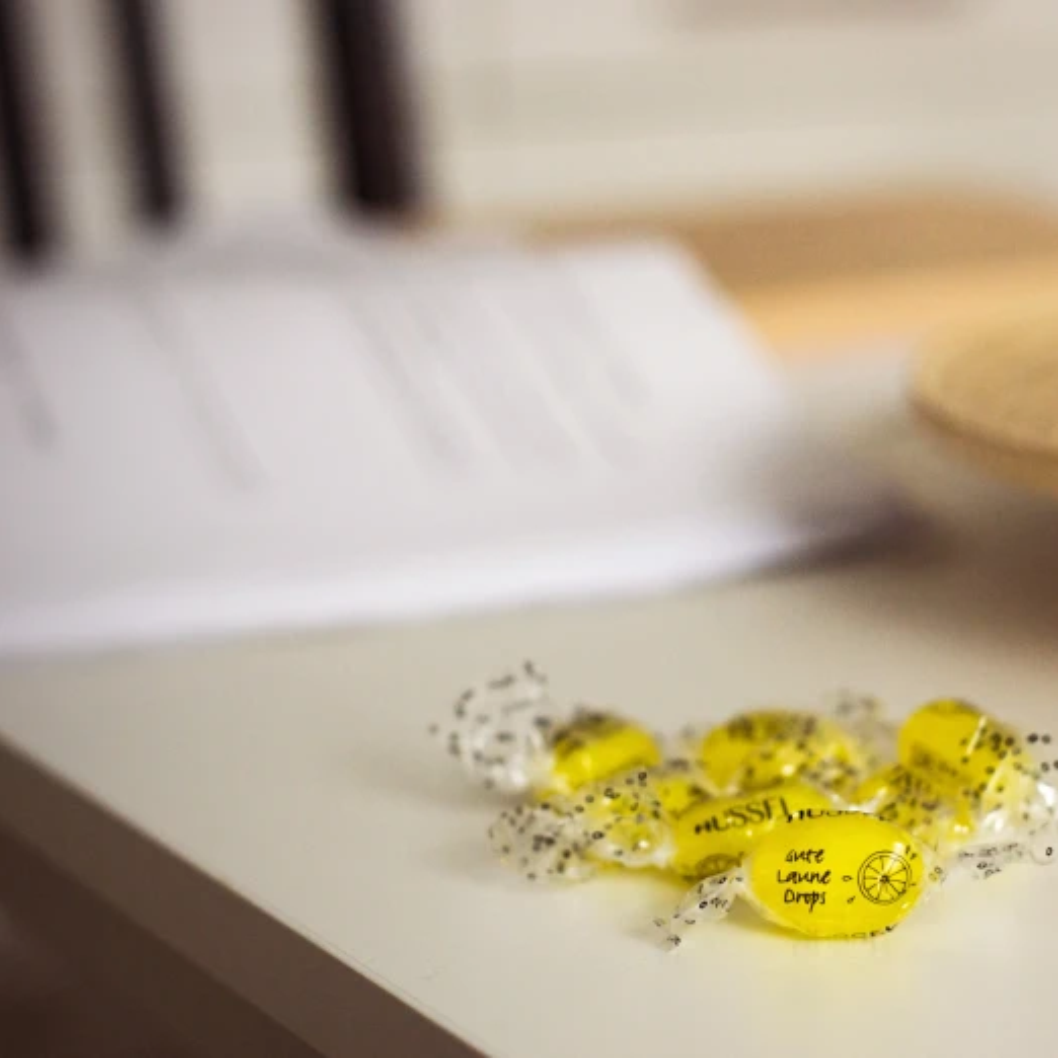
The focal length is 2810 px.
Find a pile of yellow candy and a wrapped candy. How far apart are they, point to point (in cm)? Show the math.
Pile of yellow candy: pixel (773, 799), depth ≈ 38.6 cm
Wrapped candy: pixel (538, 736), depth ≈ 41.6 cm
Gap in the image plane ≈ 3.6 cm
Depth gap = 41.6 - 38.6 = 3.0 cm
Total distance = √(gap in the image plane² + depth gap²) = √(3.6² + 3.0²) = 4.7 cm
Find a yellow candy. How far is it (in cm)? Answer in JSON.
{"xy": [821, 880], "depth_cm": 36.5}
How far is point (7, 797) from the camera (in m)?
0.452
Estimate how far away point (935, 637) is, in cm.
48.7
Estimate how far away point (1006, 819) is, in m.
0.391
